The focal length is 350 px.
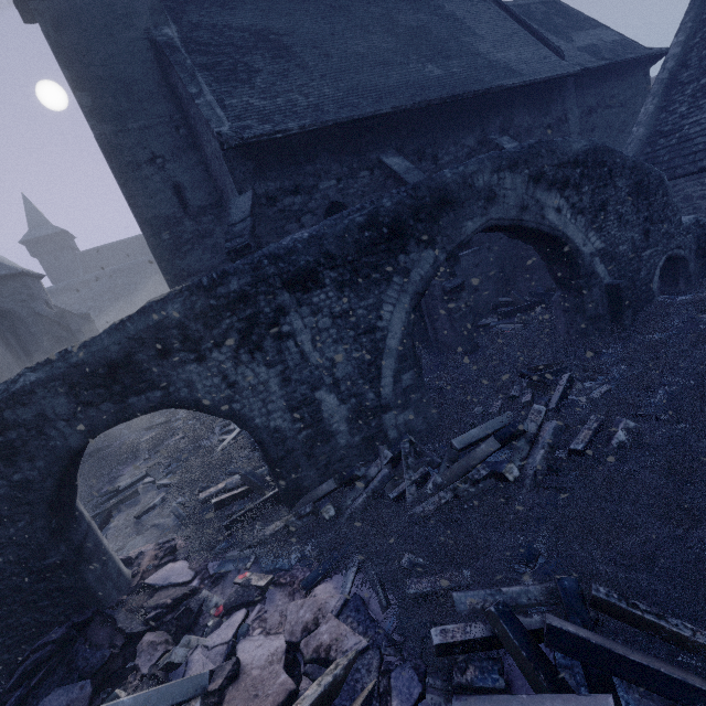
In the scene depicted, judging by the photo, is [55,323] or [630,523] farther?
[55,323]

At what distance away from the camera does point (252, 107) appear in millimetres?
9047

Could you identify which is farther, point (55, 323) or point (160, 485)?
point (55, 323)

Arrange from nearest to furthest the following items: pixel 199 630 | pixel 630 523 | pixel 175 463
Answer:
pixel 630 523 → pixel 199 630 → pixel 175 463

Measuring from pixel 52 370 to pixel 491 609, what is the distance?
19.2ft

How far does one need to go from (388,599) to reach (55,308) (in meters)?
20.7

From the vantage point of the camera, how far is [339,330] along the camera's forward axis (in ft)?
19.8

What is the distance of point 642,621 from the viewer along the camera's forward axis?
3.08 metres

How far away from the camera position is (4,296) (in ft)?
46.5

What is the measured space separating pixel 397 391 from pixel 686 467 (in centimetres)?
413

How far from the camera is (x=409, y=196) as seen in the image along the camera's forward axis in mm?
6180

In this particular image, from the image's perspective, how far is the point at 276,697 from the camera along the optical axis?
3.57 meters

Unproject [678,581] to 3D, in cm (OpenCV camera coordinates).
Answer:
(317, 222, 343)

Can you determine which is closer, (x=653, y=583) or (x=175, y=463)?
(x=653, y=583)

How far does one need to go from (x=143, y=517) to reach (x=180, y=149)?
388 inches

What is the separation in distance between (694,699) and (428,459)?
4.06 meters

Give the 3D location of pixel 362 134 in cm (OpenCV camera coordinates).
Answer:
(26, -614, 991)

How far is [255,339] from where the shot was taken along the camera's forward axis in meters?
5.48

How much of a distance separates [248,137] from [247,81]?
2.89m

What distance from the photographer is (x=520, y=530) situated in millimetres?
4586

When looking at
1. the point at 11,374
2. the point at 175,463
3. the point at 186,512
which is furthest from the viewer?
the point at 11,374

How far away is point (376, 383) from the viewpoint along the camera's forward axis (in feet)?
21.1

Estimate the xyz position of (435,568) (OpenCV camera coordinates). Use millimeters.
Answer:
(975, 2558, 4188)
